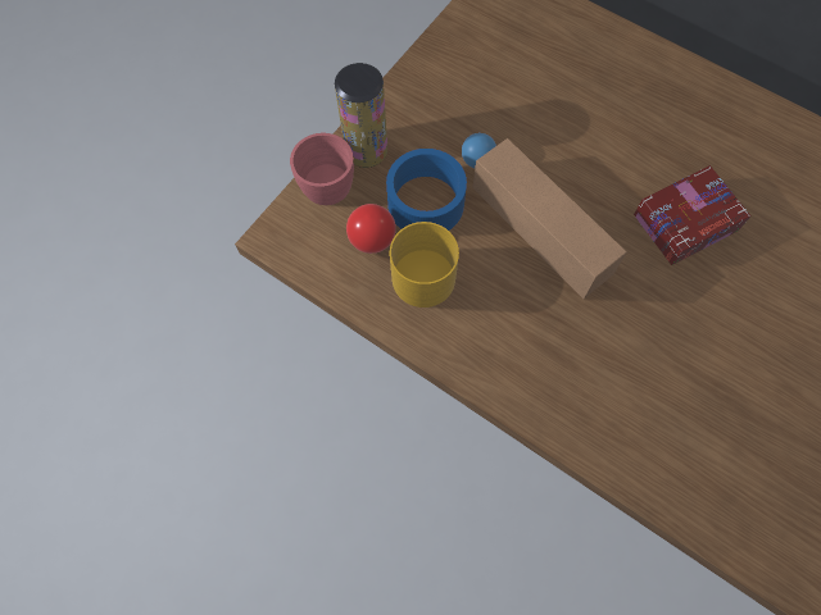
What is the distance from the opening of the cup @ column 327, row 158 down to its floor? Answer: ~5cm
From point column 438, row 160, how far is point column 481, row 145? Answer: ~6cm
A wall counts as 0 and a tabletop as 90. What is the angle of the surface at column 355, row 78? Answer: ~90°
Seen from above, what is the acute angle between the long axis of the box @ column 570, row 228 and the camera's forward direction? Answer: ~38°
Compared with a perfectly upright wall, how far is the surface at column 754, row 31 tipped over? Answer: ~0°
